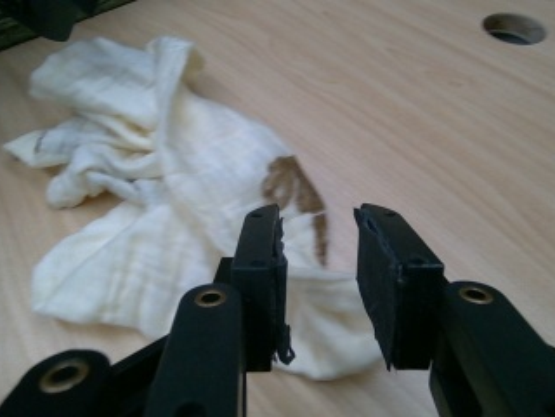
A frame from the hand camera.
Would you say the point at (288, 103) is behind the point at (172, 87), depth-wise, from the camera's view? Yep.
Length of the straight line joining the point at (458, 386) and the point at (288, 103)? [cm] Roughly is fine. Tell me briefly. roughly 22 cm
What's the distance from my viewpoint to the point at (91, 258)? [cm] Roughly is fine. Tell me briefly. Estimated at 17 cm.
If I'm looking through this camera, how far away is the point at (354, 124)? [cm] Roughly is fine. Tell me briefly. It's about 24 cm away.
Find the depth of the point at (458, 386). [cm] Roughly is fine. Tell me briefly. The point at (458, 386) sits about 7 cm away.
